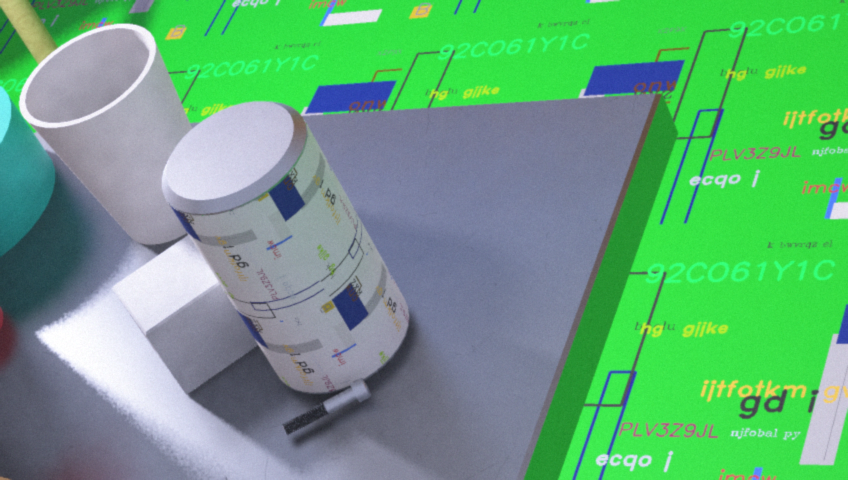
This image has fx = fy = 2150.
Seen from the camera, the cup located at column 117, row 133 lies at a depth of 1011 mm.
Judging by eye, the can located at column 286, row 246 is 882 mm from the camera.
The distance from the camera to the block located at column 185, row 315 is 957 mm.
